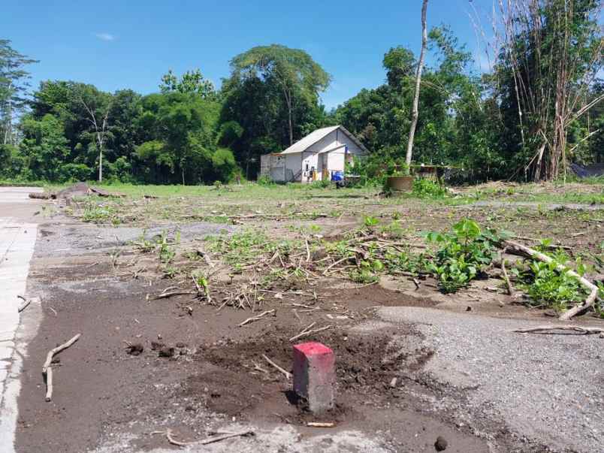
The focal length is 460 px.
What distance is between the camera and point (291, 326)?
3531mm

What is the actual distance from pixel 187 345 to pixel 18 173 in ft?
154

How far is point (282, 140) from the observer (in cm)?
4544

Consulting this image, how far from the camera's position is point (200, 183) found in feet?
143

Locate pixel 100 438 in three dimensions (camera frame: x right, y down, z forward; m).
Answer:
(-0.95, 1.00, 2.15)

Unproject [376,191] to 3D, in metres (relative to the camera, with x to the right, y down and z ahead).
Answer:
(3.54, -1.67, 21.56)

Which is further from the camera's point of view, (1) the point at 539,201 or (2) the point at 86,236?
(1) the point at 539,201

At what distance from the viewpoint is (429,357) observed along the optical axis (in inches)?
113

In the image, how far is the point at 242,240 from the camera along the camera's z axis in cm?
672

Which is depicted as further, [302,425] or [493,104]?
[493,104]

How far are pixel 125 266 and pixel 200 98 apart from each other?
40973 mm

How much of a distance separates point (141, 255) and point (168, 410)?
13.7 feet

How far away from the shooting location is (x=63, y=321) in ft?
12.1

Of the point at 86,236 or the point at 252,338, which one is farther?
the point at 86,236

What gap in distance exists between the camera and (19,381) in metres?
2.69

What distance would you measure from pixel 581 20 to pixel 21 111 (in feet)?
172

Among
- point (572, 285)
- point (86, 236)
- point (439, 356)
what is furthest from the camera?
point (86, 236)

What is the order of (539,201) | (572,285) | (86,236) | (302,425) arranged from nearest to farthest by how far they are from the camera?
(302,425), (572,285), (86,236), (539,201)

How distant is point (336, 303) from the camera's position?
4082 mm

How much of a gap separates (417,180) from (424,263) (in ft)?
44.2

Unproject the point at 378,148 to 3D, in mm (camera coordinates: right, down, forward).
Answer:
(6337, -6493, 37875)

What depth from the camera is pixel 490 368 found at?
2.71m

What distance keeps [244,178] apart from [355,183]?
19.5 metres
